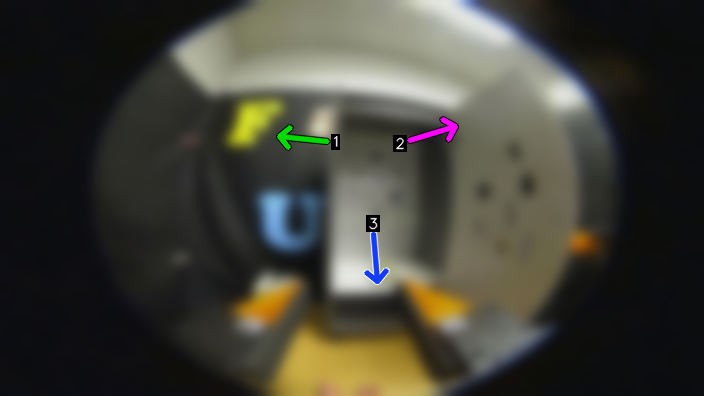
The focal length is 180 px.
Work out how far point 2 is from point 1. 0.828 meters.
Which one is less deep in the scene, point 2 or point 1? Point 2.
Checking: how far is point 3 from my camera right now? 0.480 meters.
